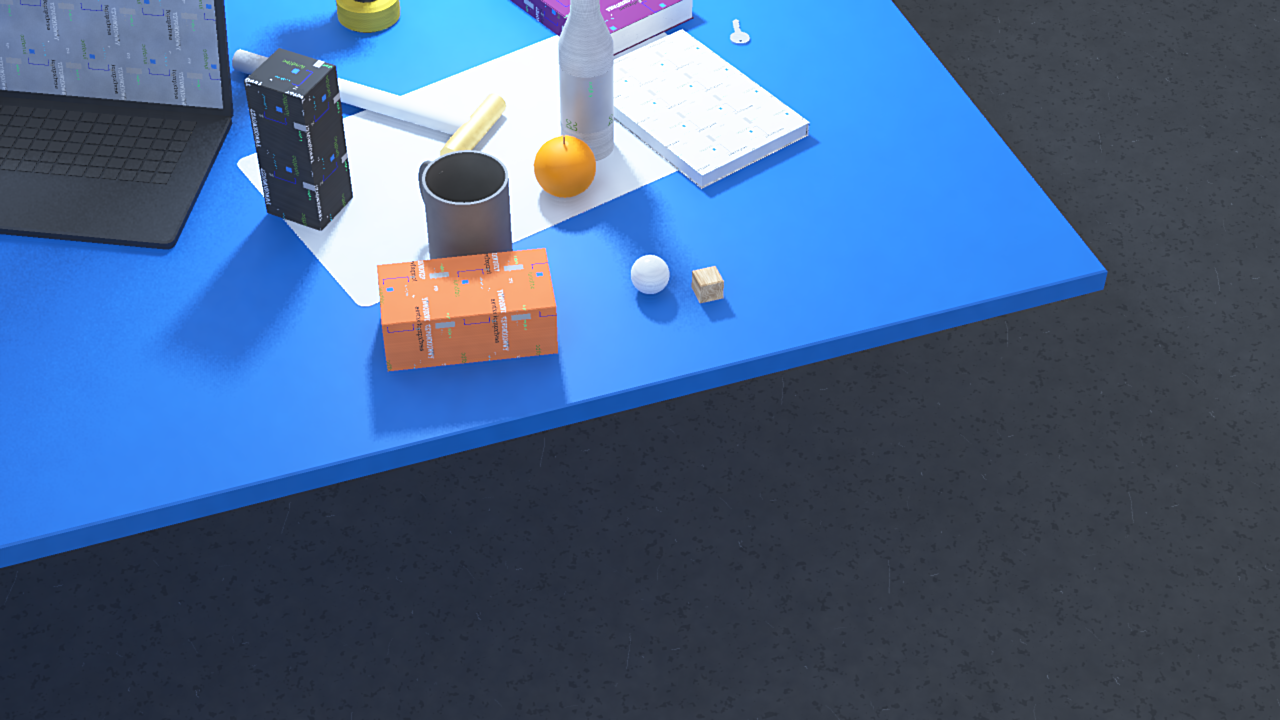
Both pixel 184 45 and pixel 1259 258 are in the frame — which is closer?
pixel 184 45

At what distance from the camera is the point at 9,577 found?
257.3cm

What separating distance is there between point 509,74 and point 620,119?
0.160 m

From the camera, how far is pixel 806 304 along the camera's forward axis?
6.298 ft

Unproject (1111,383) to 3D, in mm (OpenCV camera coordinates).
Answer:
(719, 36, 2852)

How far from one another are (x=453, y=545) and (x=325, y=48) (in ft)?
2.451

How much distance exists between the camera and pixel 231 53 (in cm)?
222.7

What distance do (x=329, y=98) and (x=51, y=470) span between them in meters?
0.471

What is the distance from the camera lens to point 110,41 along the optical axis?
6.859 feet

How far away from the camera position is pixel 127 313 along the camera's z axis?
1904 millimetres

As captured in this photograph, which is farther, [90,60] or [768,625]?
[768,625]

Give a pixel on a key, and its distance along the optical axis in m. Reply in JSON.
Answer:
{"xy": [738, 35], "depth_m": 2.253}

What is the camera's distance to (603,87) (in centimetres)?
201.9

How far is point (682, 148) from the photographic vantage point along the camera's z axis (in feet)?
6.790

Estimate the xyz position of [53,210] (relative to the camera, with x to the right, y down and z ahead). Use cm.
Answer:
(-62.7, -16.0, 200.1)

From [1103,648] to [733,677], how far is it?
19.60 inches

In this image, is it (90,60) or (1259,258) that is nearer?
(90,60)

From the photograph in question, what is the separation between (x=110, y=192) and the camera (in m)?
2.023
